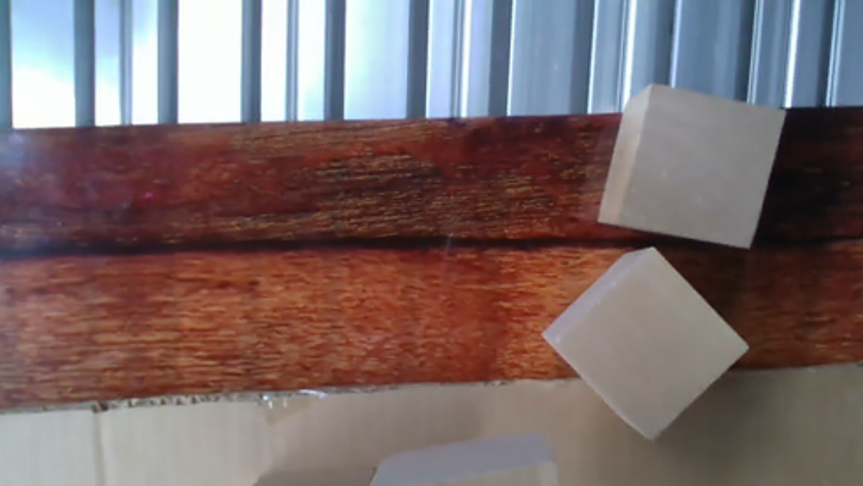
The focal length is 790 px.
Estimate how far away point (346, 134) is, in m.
0.389
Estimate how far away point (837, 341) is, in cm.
40.6
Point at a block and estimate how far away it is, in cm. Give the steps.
Location: (641, 334)
Edge pixels: (595, 388), (695, 292)
Size in pixels = √((695 - 595)² + (388 - 292)²) = 139 px
True size ≈ 6.0 cm
Depth = focal length × true size / size in pixels = 790 × 6.0 / 139 = 34.1 cm
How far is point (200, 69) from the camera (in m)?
0.384
